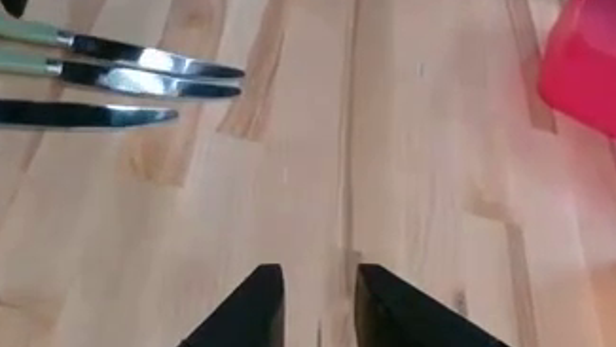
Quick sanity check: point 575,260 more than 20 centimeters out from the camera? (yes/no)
Yes
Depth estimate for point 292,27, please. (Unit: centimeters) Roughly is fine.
Around 47 centimeters
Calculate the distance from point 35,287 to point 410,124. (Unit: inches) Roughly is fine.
Around 11 inches
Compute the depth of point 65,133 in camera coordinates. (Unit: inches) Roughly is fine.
Around 14 inches
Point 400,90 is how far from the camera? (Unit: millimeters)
Around 465 millimeters
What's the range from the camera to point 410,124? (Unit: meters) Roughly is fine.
Around 0.45 meters
